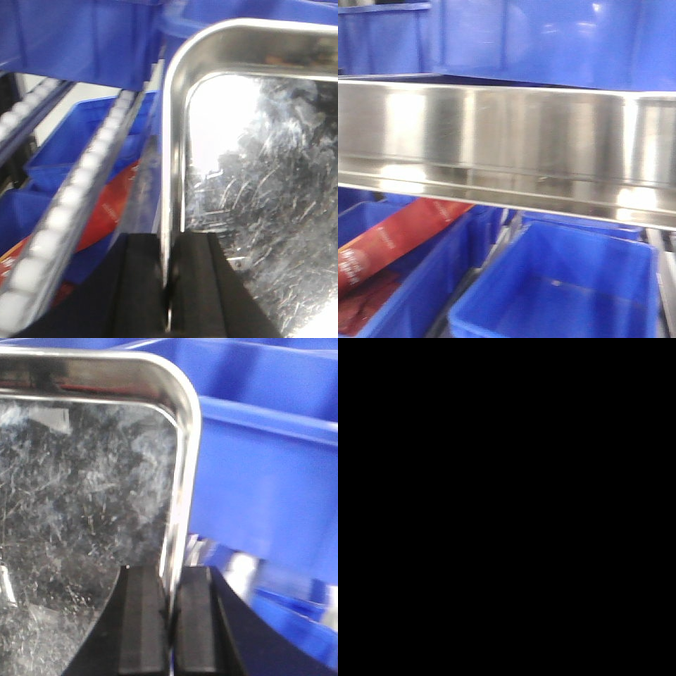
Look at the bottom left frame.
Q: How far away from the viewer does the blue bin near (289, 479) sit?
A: About 33.1 cm
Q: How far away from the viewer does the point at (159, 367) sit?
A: About 13.2 cm
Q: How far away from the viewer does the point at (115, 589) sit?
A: About 9.8 cm
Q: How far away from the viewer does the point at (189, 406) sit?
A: About 13.9 cm
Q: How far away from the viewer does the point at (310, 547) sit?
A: About 36.7 cm
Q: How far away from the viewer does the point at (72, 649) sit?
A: About 15.2 cm
